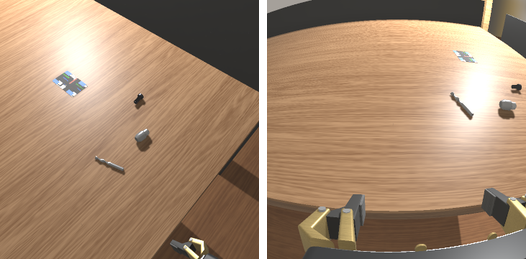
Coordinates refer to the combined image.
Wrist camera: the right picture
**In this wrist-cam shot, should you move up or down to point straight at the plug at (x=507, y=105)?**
up

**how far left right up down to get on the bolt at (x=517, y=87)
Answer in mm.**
right 280 millimetres; up 138 millimetres

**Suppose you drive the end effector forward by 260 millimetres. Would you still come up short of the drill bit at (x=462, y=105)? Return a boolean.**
false

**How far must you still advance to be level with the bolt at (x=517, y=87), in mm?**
227 millimetres

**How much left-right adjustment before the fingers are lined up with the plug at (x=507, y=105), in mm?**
right 195 millimetres

